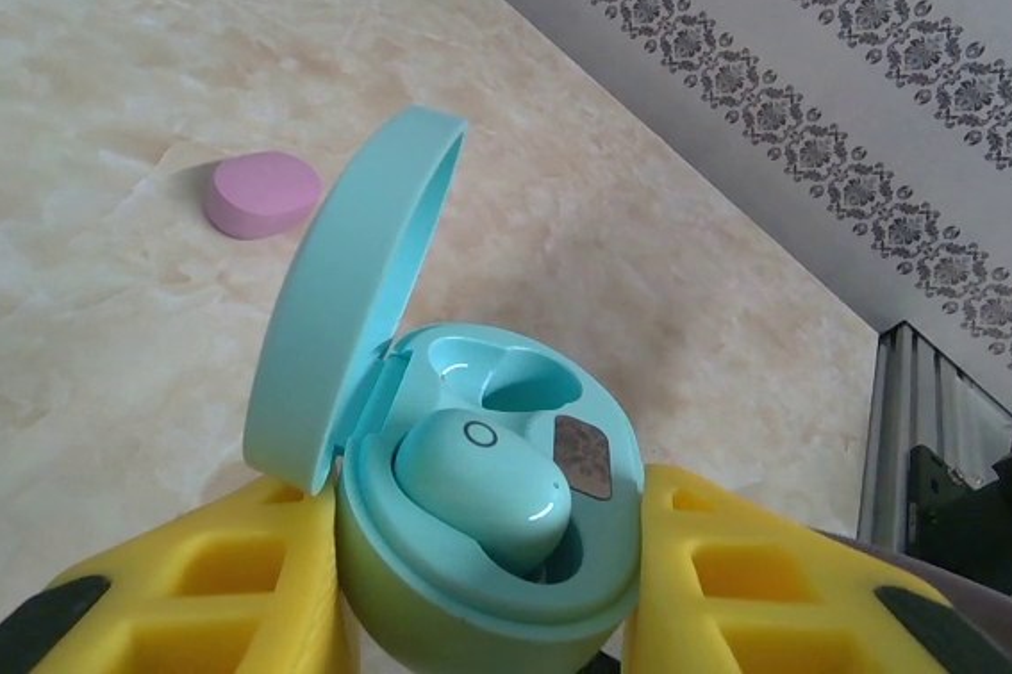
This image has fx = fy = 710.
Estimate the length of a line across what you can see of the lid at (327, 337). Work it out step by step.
True span ≈ 4.7 cm
Opposite edges: (273, 473), (419, 108)
Span in pixels = √((419 - 273)² + (473 - 108)²) = 393 px
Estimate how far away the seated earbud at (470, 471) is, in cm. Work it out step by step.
True span ≈ 2.1 cm
Opposite edges: (413, 429), (561, 538)
Span in pixels = √((561 - 413)² + (538 - 429)²) = 184 px
Distance from the camera = focal length × true span / span in pixels = 710 × 2.1 / 184 = 8.1 cm
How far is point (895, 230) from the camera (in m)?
0.720
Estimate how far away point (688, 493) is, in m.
0.081
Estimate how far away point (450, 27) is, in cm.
65.0
